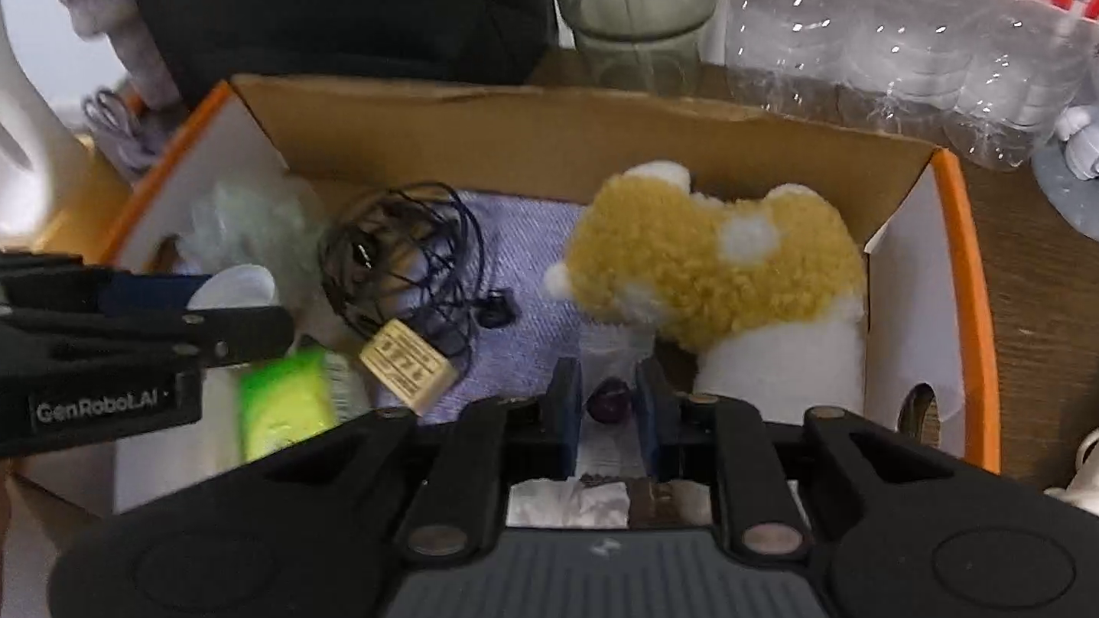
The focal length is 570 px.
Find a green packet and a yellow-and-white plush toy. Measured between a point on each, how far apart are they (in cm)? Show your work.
Green packet: at (294, 399), depth ≈ 17.1 cm
Yellow-and-white plush toy: at (757, 288), depth ≈ 16.5 cm
Gap in the image plane ≈ 15.9 cm
Depth gap = 17.1 − 16.5 = 0.6 cm
Distance = √(gap in the image plane² + depth gap²) = √(15.9² + 0.6²) = 15.9 cm
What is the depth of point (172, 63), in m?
0.293
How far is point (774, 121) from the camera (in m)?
0.187
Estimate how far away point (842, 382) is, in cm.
15.3
